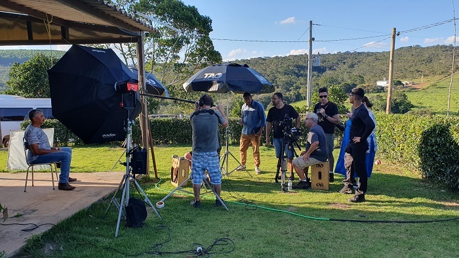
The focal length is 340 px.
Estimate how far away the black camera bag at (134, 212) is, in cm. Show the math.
Opposite edges: (135, 197), (135, 227)
True size ~ 36.7 cm
Apparent size = 227 - 197 = 30 px
Depth = focal length * true size / apparent size = 340 * 36.7 / 30 = 415.9 cm
